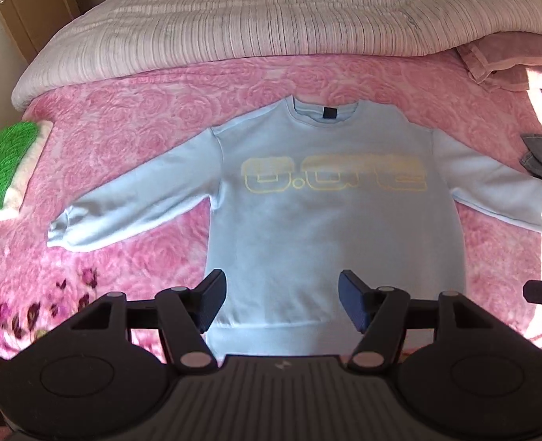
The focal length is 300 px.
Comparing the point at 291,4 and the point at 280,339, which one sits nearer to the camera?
the point at 280,339

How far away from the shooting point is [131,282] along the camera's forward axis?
468 mm

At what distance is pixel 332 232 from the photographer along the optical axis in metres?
0.488

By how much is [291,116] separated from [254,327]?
437mm

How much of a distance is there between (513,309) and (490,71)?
26.22 inches

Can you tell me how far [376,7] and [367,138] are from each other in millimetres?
505

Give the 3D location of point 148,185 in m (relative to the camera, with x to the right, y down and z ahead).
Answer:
(-0.245, -0.067, 0.559)

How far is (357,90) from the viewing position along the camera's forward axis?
660 mm

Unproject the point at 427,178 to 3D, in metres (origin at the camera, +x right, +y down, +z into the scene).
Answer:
(0.307, -0.081, 0.525)

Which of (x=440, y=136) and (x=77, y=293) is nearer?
(x=77, y=293)

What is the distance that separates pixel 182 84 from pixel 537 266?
94.6 cm

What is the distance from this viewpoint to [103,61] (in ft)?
2.223

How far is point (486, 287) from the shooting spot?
1.388 feet

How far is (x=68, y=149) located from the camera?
62.7cm

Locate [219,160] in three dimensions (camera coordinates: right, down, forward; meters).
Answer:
(-0.102, -0.118, 0.580)

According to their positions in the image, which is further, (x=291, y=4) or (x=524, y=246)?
(x=291, y=4)

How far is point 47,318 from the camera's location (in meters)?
0.424

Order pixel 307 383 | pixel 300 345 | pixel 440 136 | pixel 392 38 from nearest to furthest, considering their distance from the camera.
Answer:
pixel 307 383
pixel 300 345
pixel 440 136
pixel 392 38

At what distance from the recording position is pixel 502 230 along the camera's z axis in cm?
47.2

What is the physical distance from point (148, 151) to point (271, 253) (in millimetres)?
365

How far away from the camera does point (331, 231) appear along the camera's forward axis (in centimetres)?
49.0

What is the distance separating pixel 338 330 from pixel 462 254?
257 mm

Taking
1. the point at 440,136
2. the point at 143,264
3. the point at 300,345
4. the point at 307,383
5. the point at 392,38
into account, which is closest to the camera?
the point at 307,383
